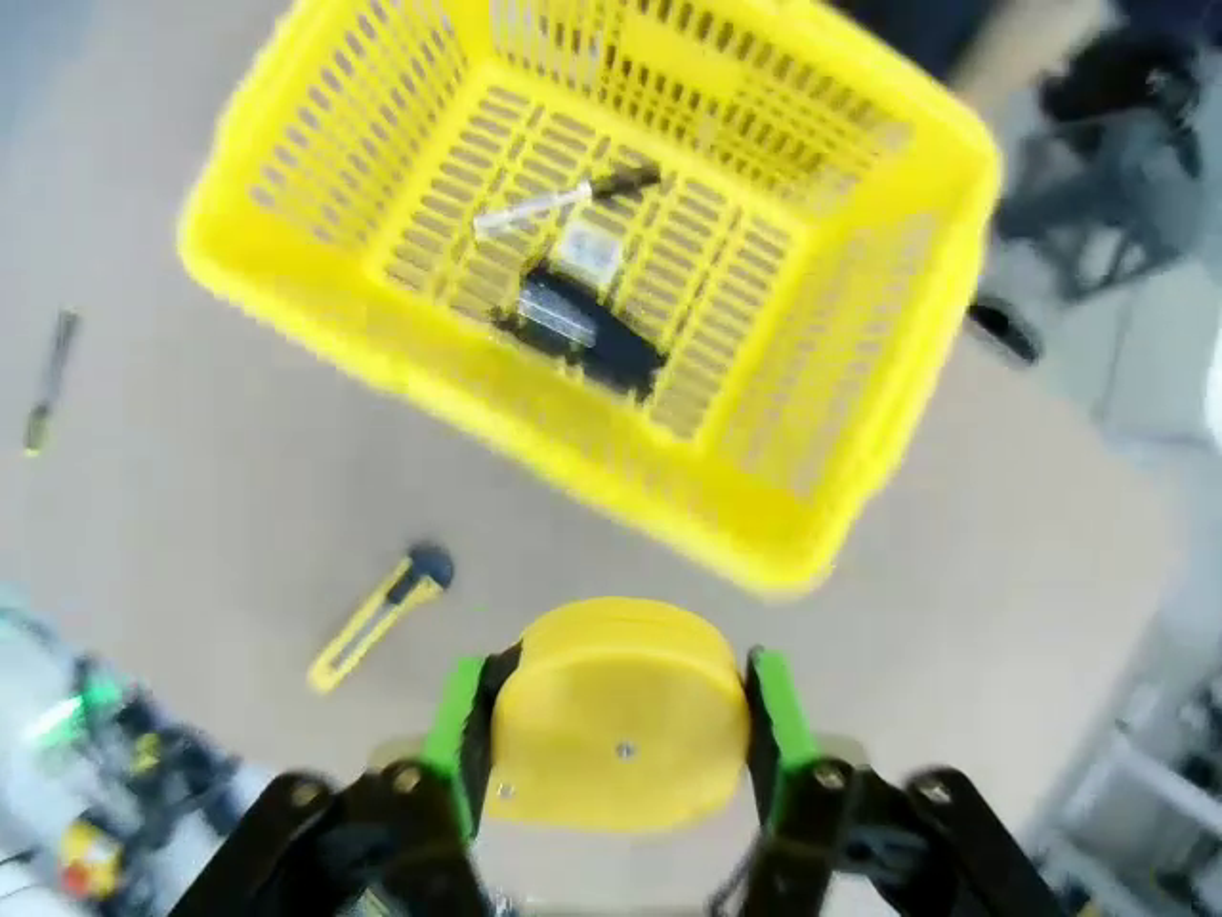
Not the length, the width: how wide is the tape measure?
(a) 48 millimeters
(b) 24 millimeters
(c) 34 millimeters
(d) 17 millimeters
a
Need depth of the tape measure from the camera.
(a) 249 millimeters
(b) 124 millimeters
b
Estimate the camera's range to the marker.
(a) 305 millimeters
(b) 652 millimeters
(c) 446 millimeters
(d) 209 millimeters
c
